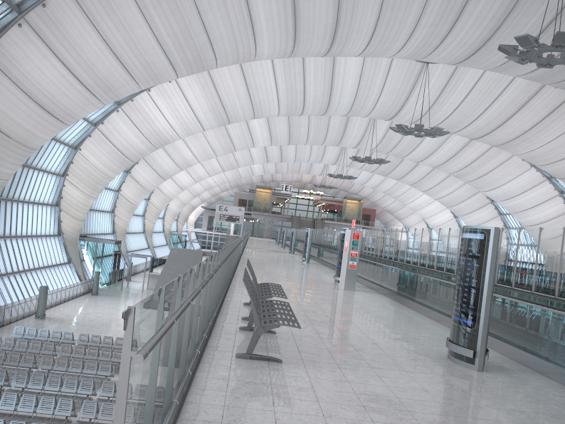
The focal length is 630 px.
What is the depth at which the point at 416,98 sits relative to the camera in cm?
4728

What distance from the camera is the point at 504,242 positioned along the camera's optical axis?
14.3 metres

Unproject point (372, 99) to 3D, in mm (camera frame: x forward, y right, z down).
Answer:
(48053, 6828, -8538)

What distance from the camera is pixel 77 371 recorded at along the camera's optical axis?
23156 mm

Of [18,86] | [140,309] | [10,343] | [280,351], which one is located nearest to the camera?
[140,309]

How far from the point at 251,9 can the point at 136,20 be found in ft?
16.5

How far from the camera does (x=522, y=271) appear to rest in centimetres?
1317

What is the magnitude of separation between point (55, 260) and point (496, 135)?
115ft

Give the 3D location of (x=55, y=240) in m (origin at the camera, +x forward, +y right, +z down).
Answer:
(47.42, -17.05, 2.12)

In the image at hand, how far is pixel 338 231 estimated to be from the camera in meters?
42.2

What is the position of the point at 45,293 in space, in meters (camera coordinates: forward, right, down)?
(35.79, -13.42, 4.63)

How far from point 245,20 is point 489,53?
1294cm

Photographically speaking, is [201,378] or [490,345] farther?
[490,345]

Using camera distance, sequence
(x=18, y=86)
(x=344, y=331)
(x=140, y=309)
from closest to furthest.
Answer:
1. (x=140, y=309)
2. (x=344, y=331)
3. (x=18, y=86)

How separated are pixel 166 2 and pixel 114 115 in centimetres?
1916

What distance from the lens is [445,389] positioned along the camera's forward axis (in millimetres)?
6778

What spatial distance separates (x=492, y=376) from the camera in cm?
783

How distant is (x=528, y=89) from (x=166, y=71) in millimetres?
26302

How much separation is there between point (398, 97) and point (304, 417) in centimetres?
4434

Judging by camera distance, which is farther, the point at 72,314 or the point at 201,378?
the point at 72,314

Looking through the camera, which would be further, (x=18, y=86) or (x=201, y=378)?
(x=18, y=86)

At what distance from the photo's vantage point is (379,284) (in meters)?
19.9

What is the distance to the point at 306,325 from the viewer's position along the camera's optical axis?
10386mm
